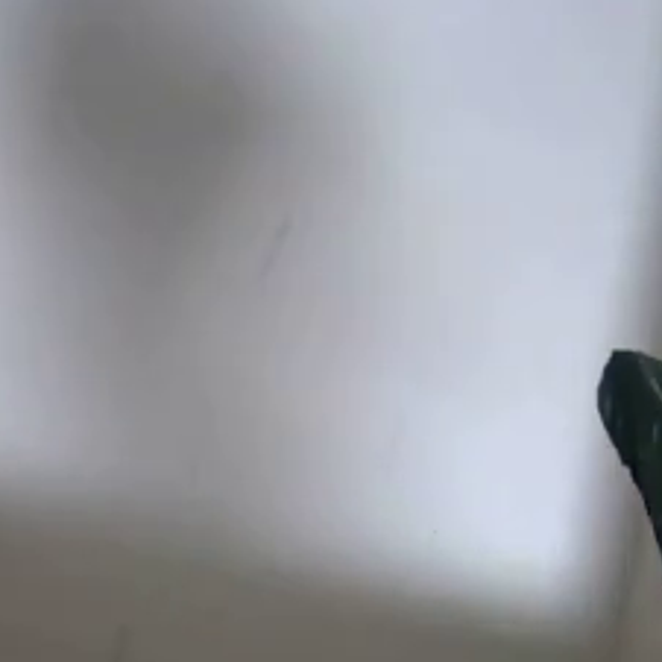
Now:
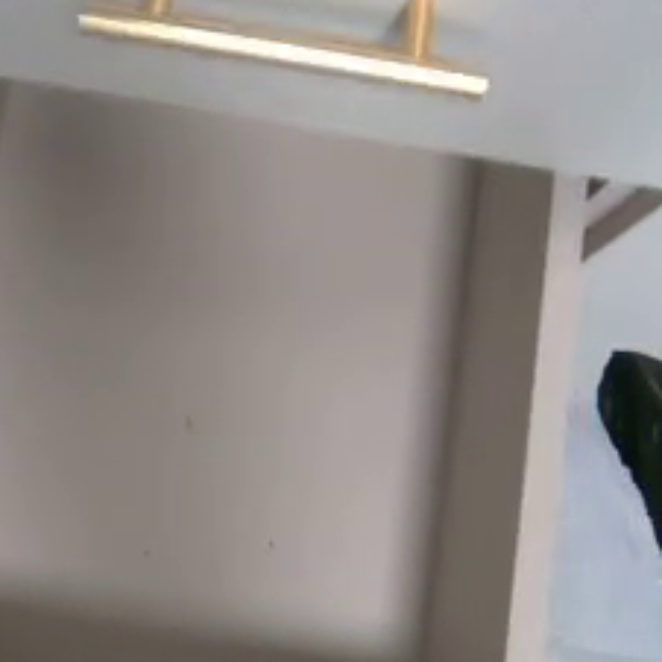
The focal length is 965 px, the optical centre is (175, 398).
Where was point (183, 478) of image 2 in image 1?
[270, 338]
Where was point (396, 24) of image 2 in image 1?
out of view
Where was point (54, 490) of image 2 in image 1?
[76, 345]
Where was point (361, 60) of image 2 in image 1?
out of view
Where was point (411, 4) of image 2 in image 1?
out of view
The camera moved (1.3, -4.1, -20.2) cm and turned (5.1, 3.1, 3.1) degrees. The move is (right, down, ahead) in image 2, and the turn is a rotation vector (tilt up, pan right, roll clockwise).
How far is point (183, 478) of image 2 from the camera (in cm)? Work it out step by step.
In image 1: (270, 338)
Lens distortion: small
Without the rotation = (270, 338) rotated by (-5.1, -3.1, -3.1) degrees = (216, 420)
Shift in y = 420 - 478 = -58 px
Pixels from centre = 420 - 398 = 22 px
Depth = (focal length * move down - pixels from centre * move ahead) / shift = (965 * (-4.1) - 22 * (-20.2)) / (-58) = (-3956.5 - (-444.4)) / (-58) = -3512.1 / (-58) = 60.6 cm
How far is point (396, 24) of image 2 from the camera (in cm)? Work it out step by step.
In image 1: out of view, so can't triangulate
Depth by eye ≈ 32.9 cm
